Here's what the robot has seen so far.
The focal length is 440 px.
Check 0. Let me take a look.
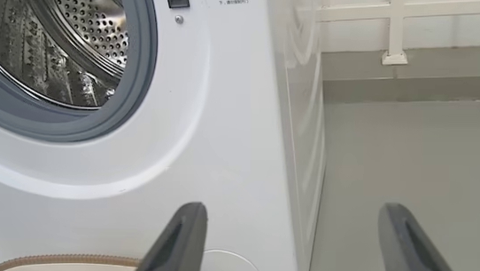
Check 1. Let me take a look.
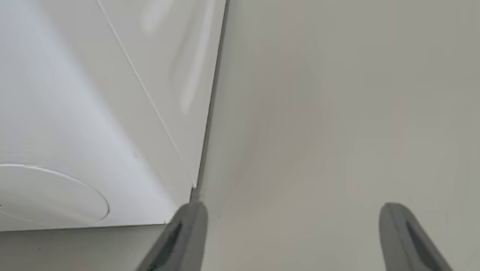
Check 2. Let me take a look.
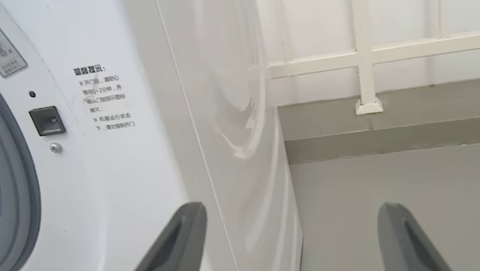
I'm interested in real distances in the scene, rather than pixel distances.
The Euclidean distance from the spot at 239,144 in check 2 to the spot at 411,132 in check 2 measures 66.5 centimeters.
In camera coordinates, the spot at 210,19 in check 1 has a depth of 50.8 centimeters.
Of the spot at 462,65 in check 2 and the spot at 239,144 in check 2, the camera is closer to the spot at 239,144 in check 2.
